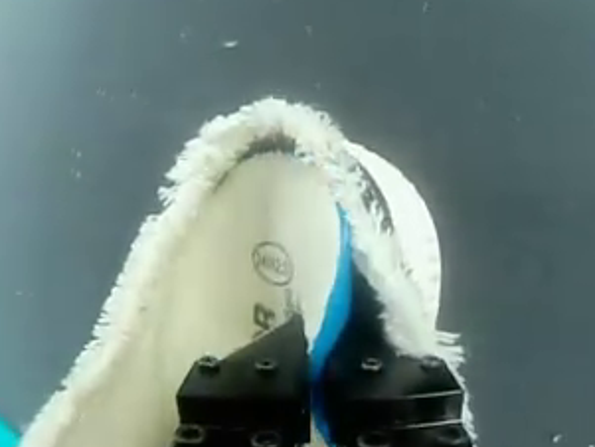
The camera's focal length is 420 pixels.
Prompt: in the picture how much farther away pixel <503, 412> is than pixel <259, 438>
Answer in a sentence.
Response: The camera's distance to pixel <503, 412> is greater than its distance to pixel <259, 438> by 3.9 centimeters.

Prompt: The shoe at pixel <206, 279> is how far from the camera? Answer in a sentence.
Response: The image puts the shoe at pixel <206, 279> at a depth of 11.1 centimeters.

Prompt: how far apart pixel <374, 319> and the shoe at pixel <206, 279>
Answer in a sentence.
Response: From pixel <374, 319> to the shoe at pixel <206, 279> it is 4.6 centimeters.

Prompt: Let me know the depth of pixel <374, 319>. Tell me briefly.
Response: The distance from the camera to pixel <374, 319> is 9.0 centimeters.

